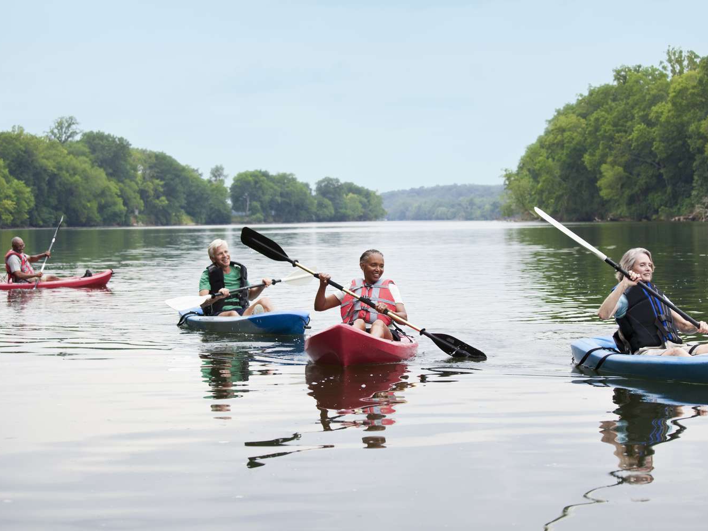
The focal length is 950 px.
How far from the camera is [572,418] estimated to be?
261 inches

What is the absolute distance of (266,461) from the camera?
553cm

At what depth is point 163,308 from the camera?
50.9ft

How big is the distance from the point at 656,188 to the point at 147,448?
78.5 metres

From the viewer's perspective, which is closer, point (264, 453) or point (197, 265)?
point (264, 453)

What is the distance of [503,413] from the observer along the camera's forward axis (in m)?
6.85

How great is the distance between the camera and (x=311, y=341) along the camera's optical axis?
30.1 feet

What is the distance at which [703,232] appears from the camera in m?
44.8

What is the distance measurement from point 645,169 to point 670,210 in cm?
467

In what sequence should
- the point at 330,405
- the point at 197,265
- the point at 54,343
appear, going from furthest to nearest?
the point at 197,265 → the point at 54,343 → the point at 330,405

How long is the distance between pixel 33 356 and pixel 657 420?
21.4 feet

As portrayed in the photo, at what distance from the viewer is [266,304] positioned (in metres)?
12.1

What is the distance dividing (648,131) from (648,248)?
5048 centimetres

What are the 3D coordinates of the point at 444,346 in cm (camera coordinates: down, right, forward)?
(85, 95, 989)

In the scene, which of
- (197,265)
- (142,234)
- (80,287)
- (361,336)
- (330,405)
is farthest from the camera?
(142,234)

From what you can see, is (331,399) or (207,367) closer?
(331,399)

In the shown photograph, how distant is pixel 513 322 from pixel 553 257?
54.8 ft

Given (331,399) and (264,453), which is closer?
(264,453)

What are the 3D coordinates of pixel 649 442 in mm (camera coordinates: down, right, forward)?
(1098, 1839, 5879)

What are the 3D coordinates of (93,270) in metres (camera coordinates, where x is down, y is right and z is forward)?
(0.13, -7.42, 27.16)

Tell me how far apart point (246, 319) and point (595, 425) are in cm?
606

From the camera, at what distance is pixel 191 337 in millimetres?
11754

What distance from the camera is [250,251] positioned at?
4053 centimetres
